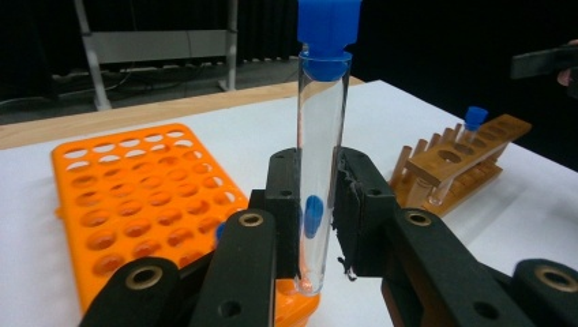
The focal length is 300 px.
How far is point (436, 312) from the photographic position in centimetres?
5.1

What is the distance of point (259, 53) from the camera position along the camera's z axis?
249.8 centimetres

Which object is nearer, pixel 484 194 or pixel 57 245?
pixel 57 245

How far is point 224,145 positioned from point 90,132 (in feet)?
0.608

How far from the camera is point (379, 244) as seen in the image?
3.12 inches

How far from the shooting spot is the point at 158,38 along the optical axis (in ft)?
5.187

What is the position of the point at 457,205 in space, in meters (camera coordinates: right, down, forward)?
(0.201, 0.049, 0.351)

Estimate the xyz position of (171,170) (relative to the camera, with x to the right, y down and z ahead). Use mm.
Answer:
(-106, 6, 264)

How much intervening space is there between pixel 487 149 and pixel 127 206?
1.130 feet

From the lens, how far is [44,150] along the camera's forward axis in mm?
333

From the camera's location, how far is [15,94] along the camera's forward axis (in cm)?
146.9

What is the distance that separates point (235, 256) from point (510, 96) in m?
1.123

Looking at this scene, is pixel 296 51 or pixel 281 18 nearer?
pixel 281 18

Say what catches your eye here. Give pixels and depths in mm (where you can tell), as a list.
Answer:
- clear tube [318, 169]
- orange rack [128, 205]: 228 mm

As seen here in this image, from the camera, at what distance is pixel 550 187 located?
1.402ft

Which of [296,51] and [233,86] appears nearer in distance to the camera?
[233,86]

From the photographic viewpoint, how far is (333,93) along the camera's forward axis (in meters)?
0.069

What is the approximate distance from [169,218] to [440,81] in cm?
115.6
